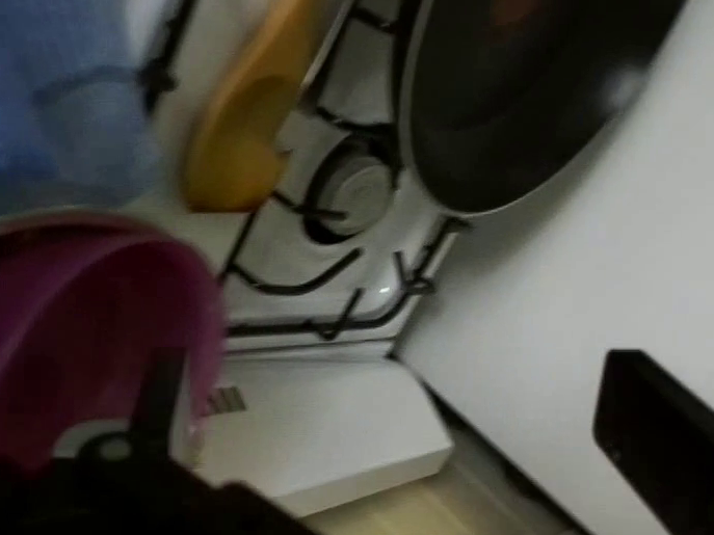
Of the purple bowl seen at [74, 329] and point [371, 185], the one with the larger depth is point [371, 185].
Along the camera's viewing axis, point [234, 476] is 47.8cm out.
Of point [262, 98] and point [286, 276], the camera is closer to point [262, 98].
